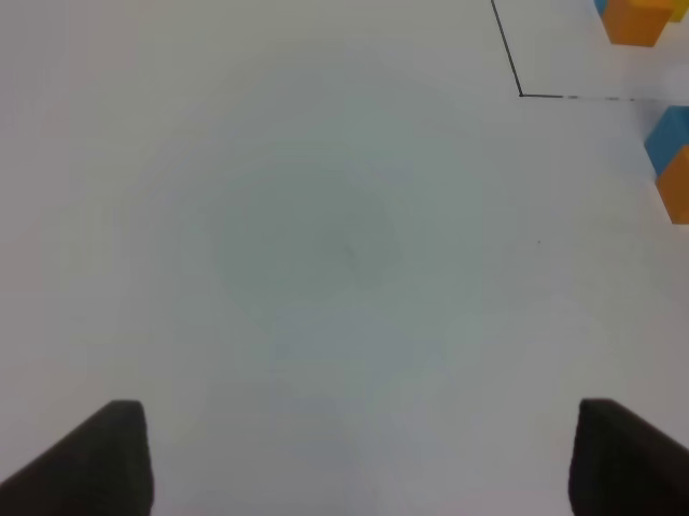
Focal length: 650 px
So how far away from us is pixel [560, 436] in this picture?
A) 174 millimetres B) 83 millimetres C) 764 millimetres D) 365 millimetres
D
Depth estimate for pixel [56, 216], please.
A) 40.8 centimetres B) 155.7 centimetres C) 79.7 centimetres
A
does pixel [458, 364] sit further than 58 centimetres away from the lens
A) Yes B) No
B
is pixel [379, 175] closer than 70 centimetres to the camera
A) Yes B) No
A
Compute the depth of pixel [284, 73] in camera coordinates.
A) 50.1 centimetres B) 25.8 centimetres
A
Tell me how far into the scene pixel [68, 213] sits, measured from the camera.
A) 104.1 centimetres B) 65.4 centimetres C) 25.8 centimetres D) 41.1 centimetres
D
